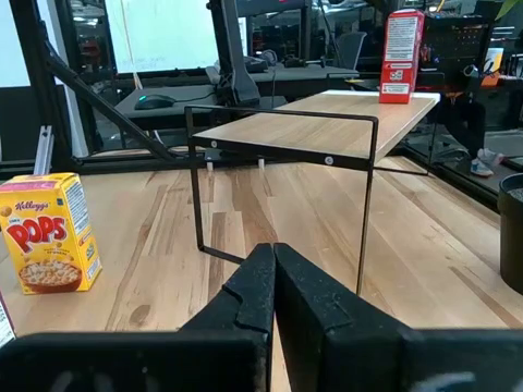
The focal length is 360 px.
**Would cropping away the left half of the photo leave the red box at (403,26) in it?**
yes

**Relative to the yellow box at (40,207), is steering to the right a move away from or toward it?**
away from

